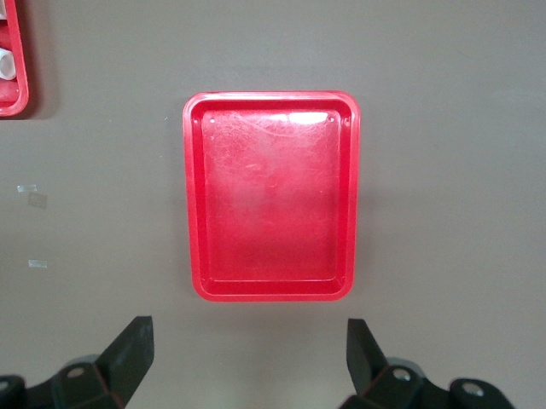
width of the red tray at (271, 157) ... 26.2 cm.
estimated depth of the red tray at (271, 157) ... 52.8 cm.
